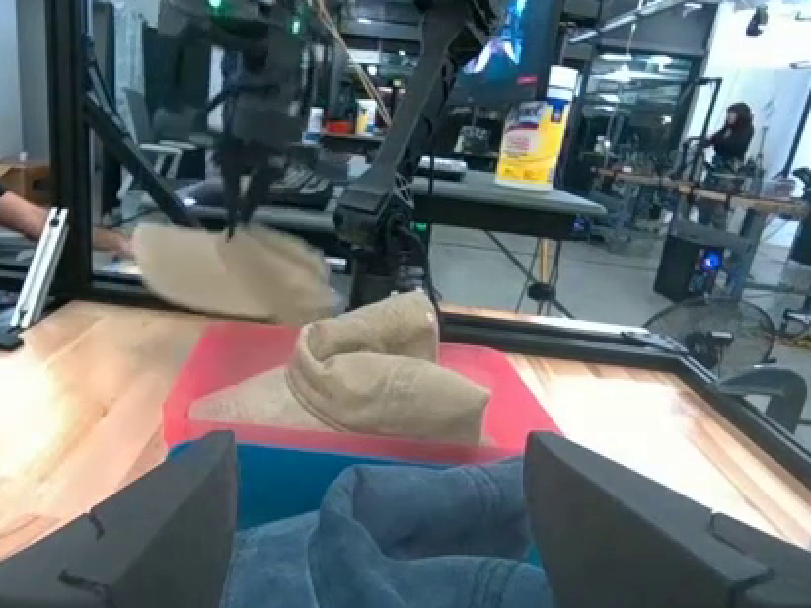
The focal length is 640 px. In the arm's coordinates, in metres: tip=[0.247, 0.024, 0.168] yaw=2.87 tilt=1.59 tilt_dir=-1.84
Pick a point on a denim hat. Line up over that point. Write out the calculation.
Denim hat: pixel (385, 603)
Going straight down, the gripper lands: below the image
Offset right in the image: about 0.024 m
Offset up in the image: about 0.094 m
Image right, in the arm's axes = (cos(yaw), sin(yaw)) = (cos(2.87), sin(2.87)) = (-0.963, 0.268)
Image up, in the arm's axes = (-sin(yaw), cos(yaw)) = (-0.268, -0.963)
Move = offset right * image right + offset up * image up = 0.024 * (-0.963, 0.268) + 0.094 * (-0.268, -0.963) = (-0.048, -0.084) m
Goal = tip + move = (0.247, 0.024) + (-0.048, -0.084) = (0.199, -0.060) m
Distance to move = sqrt((-0.048)^2 + (-0.084)^2) = 0.097 m
Lined up before the move (within 0.02 m)? 0.097 >= 0.02, so no
